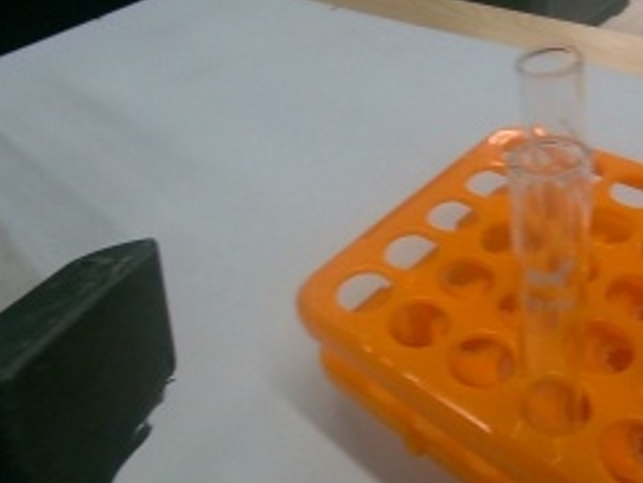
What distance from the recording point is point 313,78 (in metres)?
0.41

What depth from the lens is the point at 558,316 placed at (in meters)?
0.12

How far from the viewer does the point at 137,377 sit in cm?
8.0

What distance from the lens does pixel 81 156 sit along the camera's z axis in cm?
38.5

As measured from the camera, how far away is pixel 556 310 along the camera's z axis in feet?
0.38

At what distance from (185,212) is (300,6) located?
0.934 ft

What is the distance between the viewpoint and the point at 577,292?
0.366ft

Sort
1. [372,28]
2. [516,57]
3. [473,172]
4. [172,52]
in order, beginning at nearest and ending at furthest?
[473,172], [516,57], [372,28], [172,52]

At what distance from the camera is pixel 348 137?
1.132ft

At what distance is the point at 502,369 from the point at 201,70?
36.8cm

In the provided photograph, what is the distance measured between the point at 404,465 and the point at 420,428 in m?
0.03

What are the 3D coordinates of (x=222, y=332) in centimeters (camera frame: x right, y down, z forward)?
(-4.0, 3.8, 24.7)

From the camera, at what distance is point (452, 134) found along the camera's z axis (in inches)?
12.84

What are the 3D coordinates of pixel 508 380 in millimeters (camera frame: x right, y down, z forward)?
(49, 36, 145)

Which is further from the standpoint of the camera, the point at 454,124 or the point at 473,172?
the point at 454,124

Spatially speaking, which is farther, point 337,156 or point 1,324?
point 337,156

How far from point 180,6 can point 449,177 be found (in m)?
0.44

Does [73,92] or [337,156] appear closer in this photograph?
[337,156]

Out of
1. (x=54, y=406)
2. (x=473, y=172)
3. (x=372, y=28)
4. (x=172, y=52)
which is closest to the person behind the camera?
(x=54, y=406)

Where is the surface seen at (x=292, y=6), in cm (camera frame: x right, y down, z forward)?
(-2.3, -20.6, 52.6)

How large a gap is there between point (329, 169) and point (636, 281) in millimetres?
192

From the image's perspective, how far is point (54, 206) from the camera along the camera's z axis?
0.35 m
